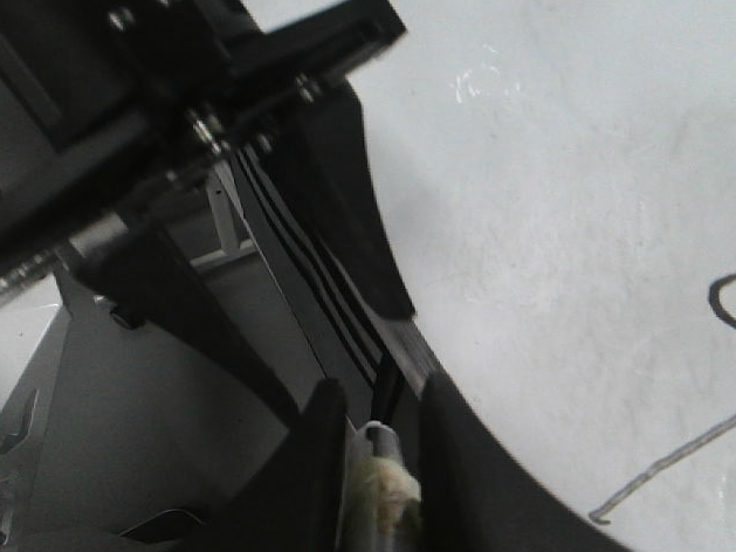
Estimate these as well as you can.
Is the surface at (609, 301) further away from the camera than the surface at (186, 20)?
Answer:
Yes.
Find the distance between the surface at (685, 91) and the camera. Answer in a sentence.
Answer:
The photo places the surface at (685, 91) at a depth of 237 mm.
Depth estimate for the surface at (267, 402), please. Answer in a sentence.
Answer:
The range from the camera to the surface at (267, 402) is 163 mm.
